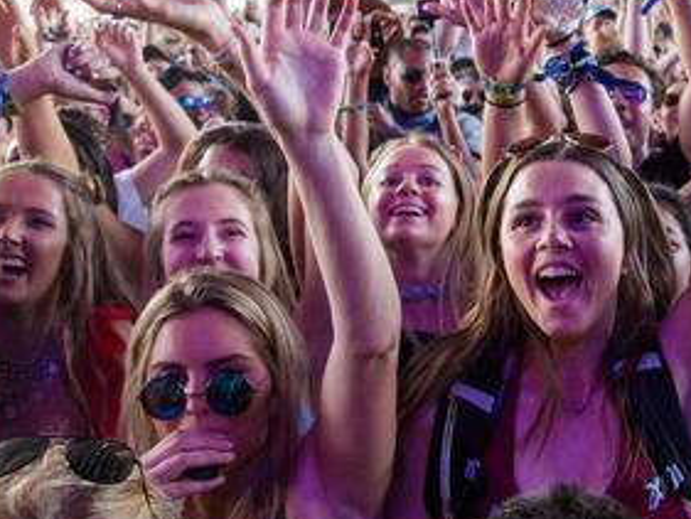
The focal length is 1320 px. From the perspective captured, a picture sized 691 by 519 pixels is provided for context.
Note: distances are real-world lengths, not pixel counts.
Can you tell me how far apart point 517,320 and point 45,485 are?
1.00m

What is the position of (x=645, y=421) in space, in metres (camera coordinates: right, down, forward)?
(0.53, 0.29, 2.33)

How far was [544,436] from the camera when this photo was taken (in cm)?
239

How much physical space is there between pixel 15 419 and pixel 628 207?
1.43m

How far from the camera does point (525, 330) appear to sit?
8.38 feet

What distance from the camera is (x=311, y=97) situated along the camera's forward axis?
7.67 feet

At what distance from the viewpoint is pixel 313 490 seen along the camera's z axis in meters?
2.35

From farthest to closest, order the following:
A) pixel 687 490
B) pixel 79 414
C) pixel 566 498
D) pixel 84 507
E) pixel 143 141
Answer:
pixel 143 141
pixel 79 414
pixel 687 490
pixel 84 507
pixel 566 498

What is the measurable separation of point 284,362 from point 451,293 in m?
0.98

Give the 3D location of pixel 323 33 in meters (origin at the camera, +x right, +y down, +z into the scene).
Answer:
(-0.04, -0.42, 2.47)

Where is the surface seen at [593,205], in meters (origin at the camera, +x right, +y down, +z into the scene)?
(0.47, -0.10, 2.48)

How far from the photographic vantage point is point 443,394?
2.49 metres

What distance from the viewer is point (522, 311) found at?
8.35 feet

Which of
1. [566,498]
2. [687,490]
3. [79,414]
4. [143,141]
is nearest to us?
[566,498]

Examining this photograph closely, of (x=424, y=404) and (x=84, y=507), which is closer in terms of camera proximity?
(x=84, y=507)

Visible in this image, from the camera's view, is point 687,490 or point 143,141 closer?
point 687,490

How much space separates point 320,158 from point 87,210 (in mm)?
1181

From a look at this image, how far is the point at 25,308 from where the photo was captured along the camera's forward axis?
124 inches

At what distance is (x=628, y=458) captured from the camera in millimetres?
2311

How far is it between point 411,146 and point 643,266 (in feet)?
3.45

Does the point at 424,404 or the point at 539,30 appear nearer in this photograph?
the point at 424,404

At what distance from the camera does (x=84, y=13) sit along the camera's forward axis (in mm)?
23224

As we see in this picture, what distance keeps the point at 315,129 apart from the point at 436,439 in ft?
1.96
